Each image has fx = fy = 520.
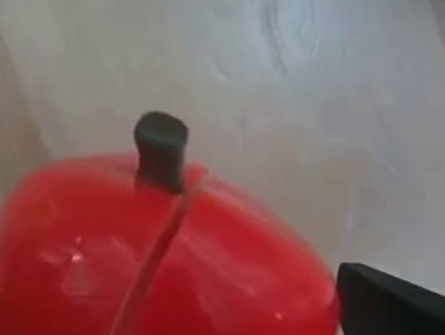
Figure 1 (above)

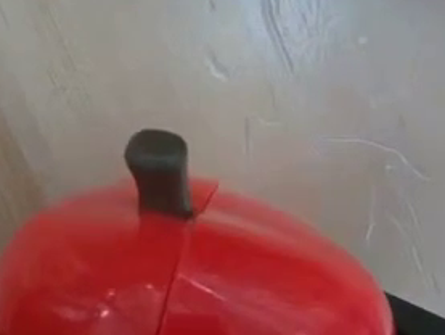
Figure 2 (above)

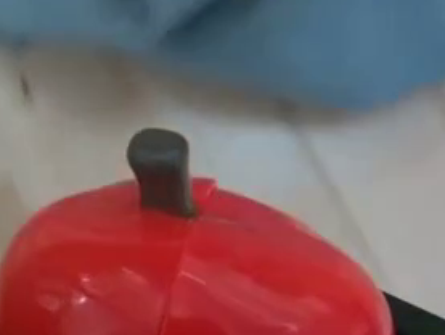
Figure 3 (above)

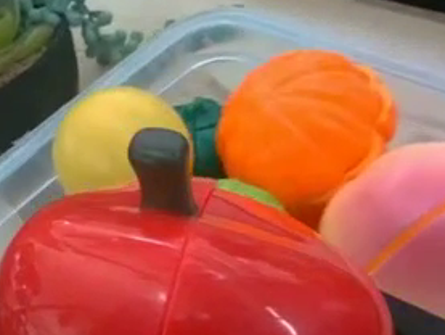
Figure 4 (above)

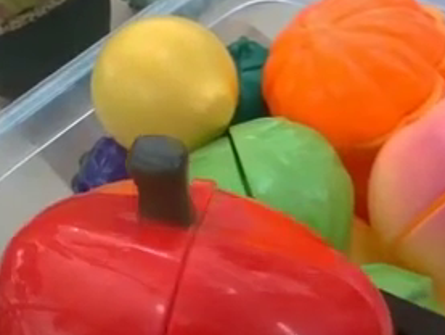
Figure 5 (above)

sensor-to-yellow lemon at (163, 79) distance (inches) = 5.9
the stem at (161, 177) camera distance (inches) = 2.6
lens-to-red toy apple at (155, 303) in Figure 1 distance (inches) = 3.0
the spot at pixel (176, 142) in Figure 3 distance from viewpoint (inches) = 2.6
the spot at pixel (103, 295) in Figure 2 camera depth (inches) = 2.3
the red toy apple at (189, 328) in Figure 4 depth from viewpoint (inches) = 2.3
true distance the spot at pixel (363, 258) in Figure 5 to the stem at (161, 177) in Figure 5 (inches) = 3.5
